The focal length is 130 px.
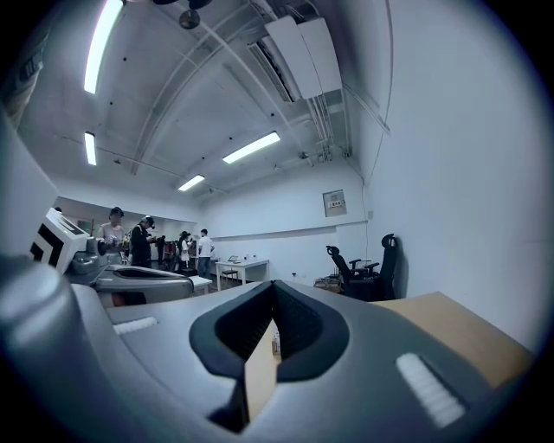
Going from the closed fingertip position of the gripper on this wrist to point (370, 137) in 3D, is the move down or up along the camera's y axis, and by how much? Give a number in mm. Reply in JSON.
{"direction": "up", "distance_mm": 1102}

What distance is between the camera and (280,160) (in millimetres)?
3014

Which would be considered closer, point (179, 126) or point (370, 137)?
point (370, 137)

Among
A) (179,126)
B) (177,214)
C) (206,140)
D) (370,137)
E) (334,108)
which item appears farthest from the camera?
(177,214)

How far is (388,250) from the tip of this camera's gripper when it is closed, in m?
1.792

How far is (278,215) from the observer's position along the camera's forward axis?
129.55 inches

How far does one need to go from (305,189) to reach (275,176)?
954 mm

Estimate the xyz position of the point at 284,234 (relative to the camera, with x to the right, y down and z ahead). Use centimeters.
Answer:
(26.3, 40.1, 323.6)

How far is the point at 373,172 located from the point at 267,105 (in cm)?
198.1

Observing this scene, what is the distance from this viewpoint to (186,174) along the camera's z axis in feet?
11.119

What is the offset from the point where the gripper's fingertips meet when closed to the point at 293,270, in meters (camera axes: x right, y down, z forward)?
(0.488, 1.185, 2.893)

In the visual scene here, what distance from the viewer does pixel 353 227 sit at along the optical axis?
238.2 centimetres

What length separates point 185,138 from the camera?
2.252 m

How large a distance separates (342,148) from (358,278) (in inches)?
98.05

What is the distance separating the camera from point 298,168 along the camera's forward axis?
10.366ft

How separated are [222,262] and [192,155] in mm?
2786

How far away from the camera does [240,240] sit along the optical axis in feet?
12.989

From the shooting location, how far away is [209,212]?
482.4 centimetres

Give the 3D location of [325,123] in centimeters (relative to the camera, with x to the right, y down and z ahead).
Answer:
(88.0, -161.6, 184.0)

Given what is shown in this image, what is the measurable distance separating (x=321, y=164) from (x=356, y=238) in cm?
181.8

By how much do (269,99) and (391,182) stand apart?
173.7 cm

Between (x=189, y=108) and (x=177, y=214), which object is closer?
(x=189, y=108)

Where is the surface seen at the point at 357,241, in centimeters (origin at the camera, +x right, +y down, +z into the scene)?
(165.4, 45.3, 229.9)

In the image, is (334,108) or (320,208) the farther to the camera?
(320,208)

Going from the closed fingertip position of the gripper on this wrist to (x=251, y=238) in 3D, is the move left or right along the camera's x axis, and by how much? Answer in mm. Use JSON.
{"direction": "left", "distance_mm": 642}

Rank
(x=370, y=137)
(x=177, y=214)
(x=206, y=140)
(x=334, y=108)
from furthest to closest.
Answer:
(x=177, y=214) → (x=206, y=140) → (x=334, y=108) → (x=370, y=137)

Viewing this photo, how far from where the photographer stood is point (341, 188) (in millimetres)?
2587
